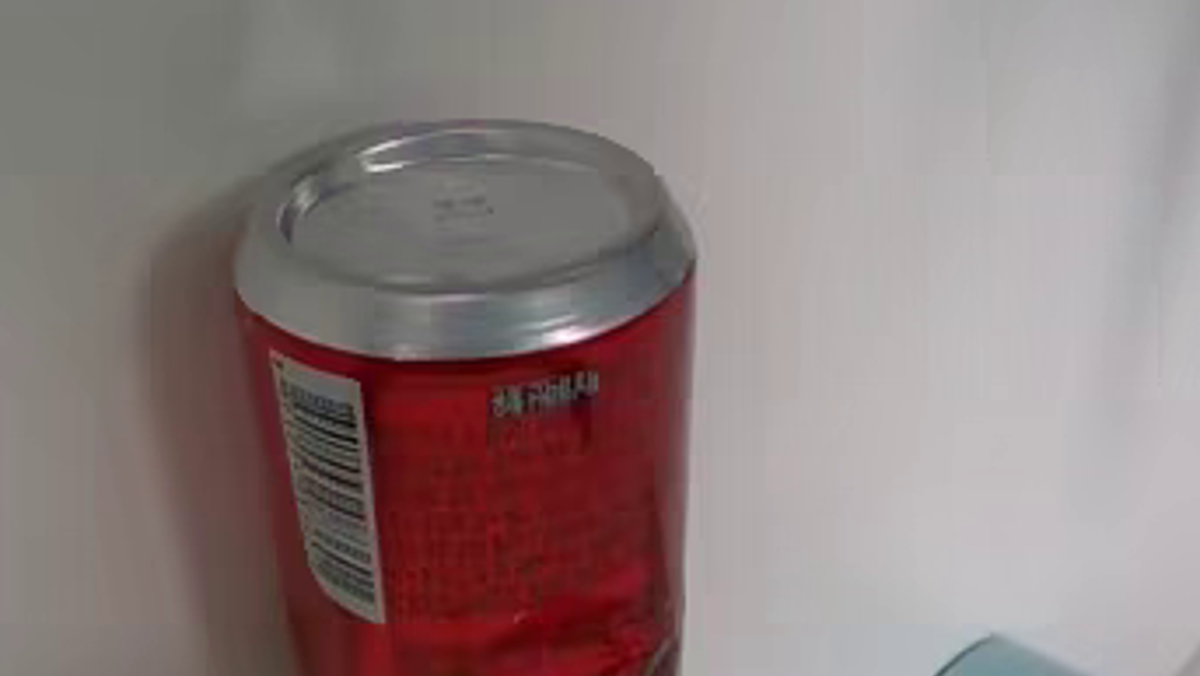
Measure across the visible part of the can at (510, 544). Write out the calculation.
Actual size ≈ 4.8 cm
Endpoints: (278, 544), (680, 544)
Size in pixels = 680 - 278 = 402 px
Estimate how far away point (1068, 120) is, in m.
0.329
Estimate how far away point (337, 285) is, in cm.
13.8
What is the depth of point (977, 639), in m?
0.427
